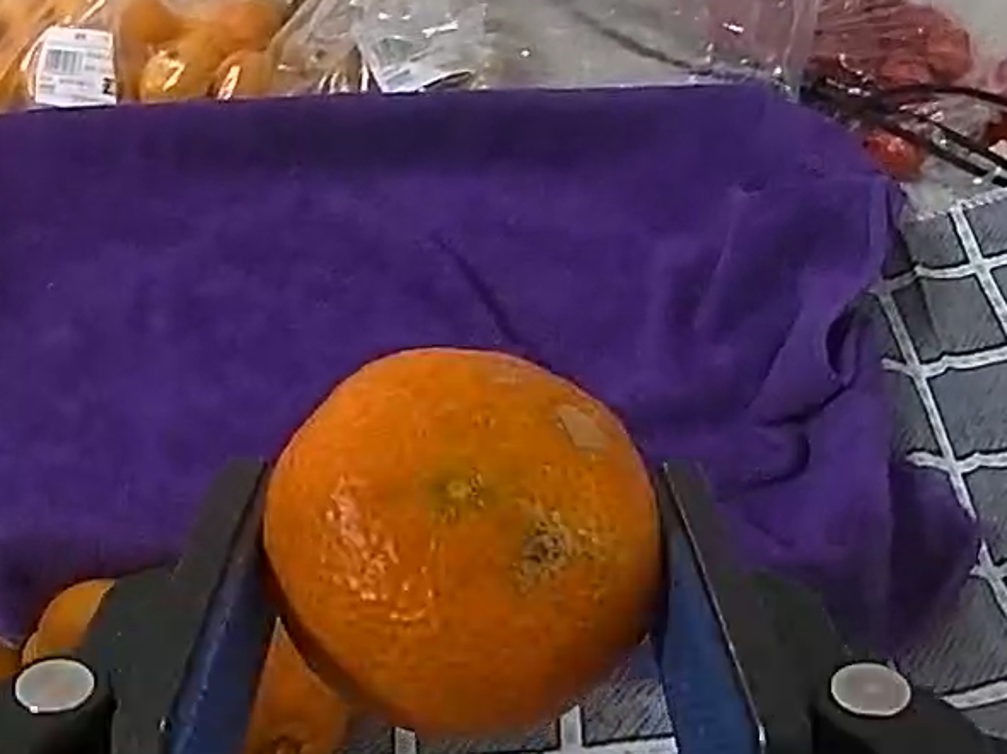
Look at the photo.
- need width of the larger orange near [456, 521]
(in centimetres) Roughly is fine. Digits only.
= 4
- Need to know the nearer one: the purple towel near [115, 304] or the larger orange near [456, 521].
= larger orange
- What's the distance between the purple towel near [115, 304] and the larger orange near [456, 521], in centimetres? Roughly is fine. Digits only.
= 30
